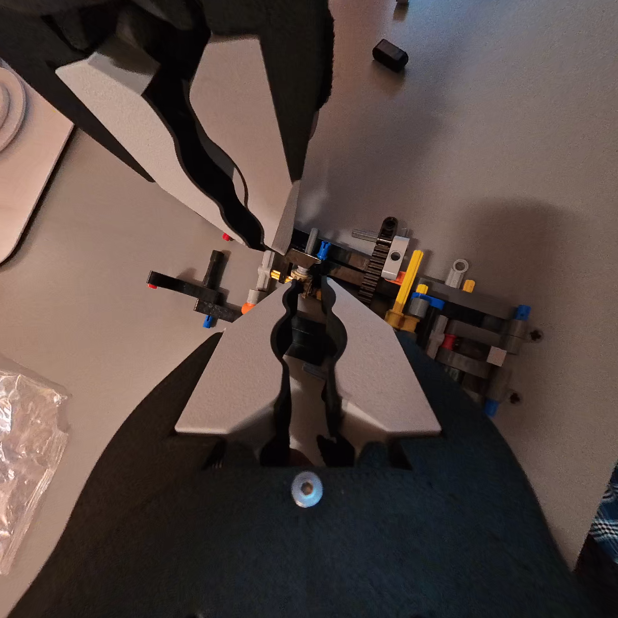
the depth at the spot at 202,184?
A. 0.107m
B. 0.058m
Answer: A
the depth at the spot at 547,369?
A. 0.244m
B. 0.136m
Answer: B
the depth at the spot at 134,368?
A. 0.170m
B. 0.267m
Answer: A
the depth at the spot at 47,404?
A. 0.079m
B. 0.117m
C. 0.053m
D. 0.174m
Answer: D
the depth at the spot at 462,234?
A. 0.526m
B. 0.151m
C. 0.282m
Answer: B
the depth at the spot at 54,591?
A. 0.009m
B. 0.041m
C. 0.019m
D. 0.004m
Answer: B
